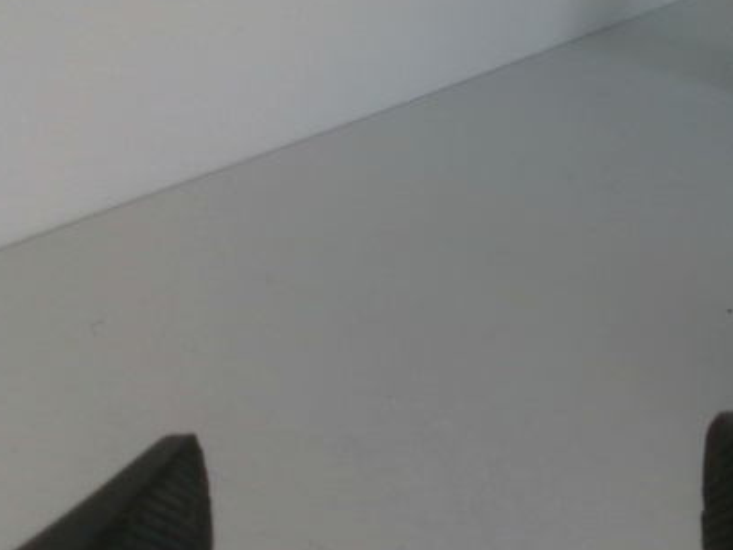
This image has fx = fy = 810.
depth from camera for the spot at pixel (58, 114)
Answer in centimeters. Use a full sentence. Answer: From where the picture was taken, the spot at pixel (58, 114) is about 58.8 centimeters away.
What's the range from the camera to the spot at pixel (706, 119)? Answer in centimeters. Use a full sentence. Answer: In camera coordinates, the spot at pixel (706, 119) has a depth of 64.6 centimeters.
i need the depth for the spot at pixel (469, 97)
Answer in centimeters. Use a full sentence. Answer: Seen from the camera, the spot at pixel (469, 97) lies at a depth of 71.3 centimeters.
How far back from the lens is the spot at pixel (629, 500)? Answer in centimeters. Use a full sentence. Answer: From where the picture was taken, the spot at pixel (629, 500) is about 40.9 centimeters away.
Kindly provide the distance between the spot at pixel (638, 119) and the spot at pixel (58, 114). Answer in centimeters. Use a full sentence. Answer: Taking depth into account, the spot at pixel (638, 119) and the spot at pixel (58, 114) are 44.3 centimeters apart.
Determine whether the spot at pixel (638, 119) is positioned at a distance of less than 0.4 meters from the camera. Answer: nope
